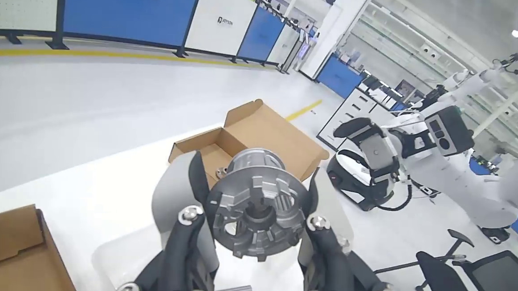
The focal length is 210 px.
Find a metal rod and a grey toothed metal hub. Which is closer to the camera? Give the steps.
Metal rod: at (240, 290), depth ≈ 42.1 cm
Grey toothed metal hub: at (256, 208), depth ≈ 11.9 cm
Depths: 11.9 < 42.1
Answer: grey toothed metal hub
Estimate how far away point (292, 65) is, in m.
4.965
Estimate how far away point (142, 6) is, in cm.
208.1
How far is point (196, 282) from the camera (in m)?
0.081
